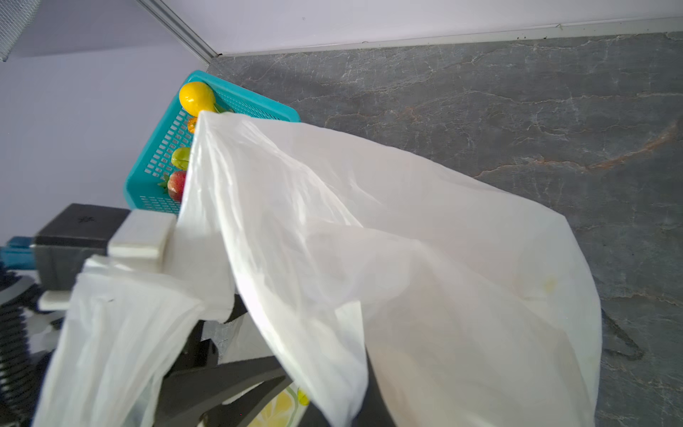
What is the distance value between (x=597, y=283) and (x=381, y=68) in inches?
14.74

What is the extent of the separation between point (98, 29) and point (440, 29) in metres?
0.725

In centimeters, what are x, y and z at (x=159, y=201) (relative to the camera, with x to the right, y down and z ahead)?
(-36.4, -0.6, 46.9)

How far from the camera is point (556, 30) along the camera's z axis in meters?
0.299

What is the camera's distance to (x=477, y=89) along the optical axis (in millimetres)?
318

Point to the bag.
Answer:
[406, 277]

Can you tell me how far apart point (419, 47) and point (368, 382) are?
0.432m

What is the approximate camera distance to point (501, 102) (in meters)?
0.301

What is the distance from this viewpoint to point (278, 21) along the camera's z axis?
0.497m

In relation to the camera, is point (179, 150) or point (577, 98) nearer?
point (577, 98)

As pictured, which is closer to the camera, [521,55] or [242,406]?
[242,406]

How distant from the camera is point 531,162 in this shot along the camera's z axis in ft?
0.880

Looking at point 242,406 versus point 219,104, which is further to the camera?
point 219,104

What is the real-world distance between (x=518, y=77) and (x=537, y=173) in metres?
0.123

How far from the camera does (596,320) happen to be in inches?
8.11

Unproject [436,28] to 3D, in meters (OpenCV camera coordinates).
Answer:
(0.142, -0.258, 0.374)

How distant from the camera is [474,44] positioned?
0.339 meters

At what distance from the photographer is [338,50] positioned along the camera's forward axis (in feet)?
1.505
